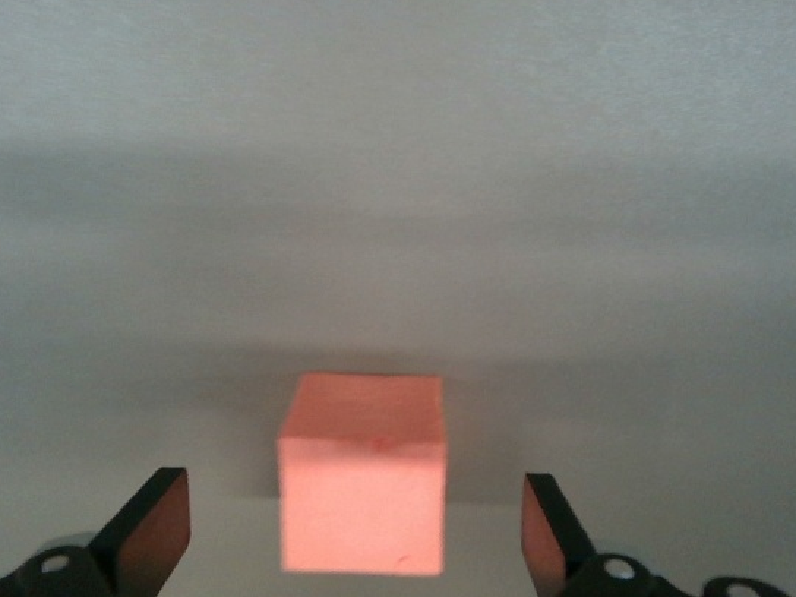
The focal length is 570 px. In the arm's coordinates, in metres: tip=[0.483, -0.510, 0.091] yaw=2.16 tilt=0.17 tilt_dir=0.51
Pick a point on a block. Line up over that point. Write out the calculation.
Block: at (363, 436)
Going straight down, the gripper lands at: (366, 425)
Gap right in the image ~ 0.000 m
Gap up in the image ~ -0.001 m
Image right, in the arm's axes = (cos(yaw), sin(yaw)) = (cos(2.16), sin(2.16)) = (-0.556, 0.831)
Image up, in the arm's axes = (-sin(yaw), cos(yaw)) = (-0.831, -0.556)
Move = gap right * image right + gap up * image up = 0.000 * (-0.556, 0.831) + (-0.001) * (-0.831, -0.556) = (0.001, 0.001) m
New position = tip + move = (0.483, -0.510) + (0.001, 0.001) = (0.484, -0.509) m
Length of the move = sqrt(0.001**2 + 0.001**2) = 0.001 m
Lined up already (within 0.02 m)? 0.001 < 0.02, so yes
